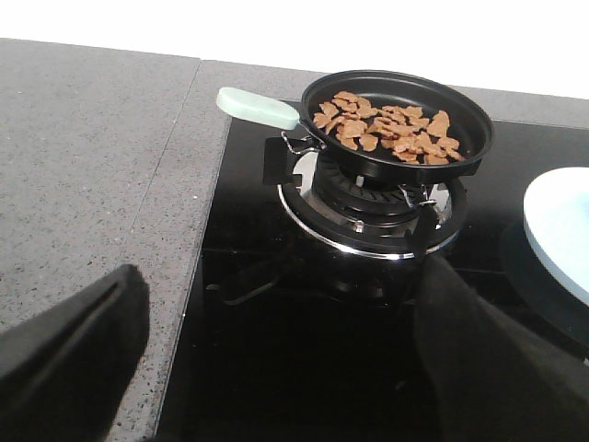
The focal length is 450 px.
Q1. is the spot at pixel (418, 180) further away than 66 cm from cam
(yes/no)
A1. No

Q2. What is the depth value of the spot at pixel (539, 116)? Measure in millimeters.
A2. About 606 mm.

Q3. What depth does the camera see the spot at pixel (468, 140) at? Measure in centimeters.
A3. About 39.7 cm.

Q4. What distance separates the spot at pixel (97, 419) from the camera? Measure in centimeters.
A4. It's roughly 8.2 cm from the lens.

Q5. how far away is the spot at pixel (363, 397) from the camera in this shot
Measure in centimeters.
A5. Around 28.2 cm.

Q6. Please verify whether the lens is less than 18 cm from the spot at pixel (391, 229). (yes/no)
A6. No

